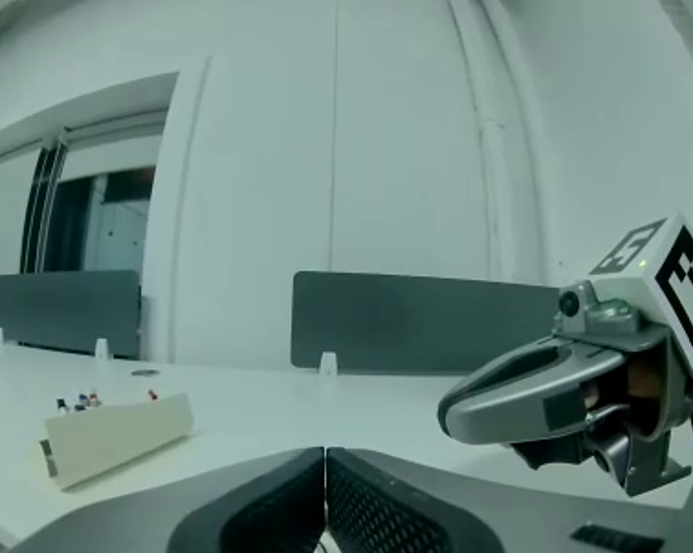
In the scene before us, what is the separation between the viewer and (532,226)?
88.4 cm

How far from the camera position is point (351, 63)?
0.933m

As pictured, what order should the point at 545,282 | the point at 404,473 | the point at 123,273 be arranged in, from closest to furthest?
the point at 404,473 → the point at 123,273 → the point at 545,282

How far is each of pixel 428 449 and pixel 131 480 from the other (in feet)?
1.053

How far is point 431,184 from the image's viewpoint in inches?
35.05

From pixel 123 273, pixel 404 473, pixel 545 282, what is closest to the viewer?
pixel 404 473

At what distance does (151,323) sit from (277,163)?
24.55 inches

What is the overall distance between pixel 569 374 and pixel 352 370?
0.584 metres

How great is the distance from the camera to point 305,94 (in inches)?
35.02

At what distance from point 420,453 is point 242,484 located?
0.935 ft

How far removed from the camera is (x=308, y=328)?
0.658 metres

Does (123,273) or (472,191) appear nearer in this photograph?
(123,273)

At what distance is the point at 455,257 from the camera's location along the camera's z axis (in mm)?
862

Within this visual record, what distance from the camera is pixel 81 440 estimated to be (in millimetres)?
147

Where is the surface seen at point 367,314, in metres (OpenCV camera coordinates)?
(0.052, 0.091, 0.672)

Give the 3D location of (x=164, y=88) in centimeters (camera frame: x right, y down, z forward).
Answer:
(-70.8, -78.7, 89.5)

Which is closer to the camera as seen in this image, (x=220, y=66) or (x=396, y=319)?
(x=396, y=319)

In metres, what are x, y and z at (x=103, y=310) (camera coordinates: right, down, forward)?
(-0.691, 0.077, 0.622)

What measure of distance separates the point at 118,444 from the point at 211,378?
1.294 feet

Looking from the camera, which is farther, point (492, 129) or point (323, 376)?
point (492, 129)

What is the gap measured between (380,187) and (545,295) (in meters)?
0.587

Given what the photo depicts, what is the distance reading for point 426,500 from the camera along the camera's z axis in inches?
2.33

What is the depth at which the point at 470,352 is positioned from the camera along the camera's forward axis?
684 mm
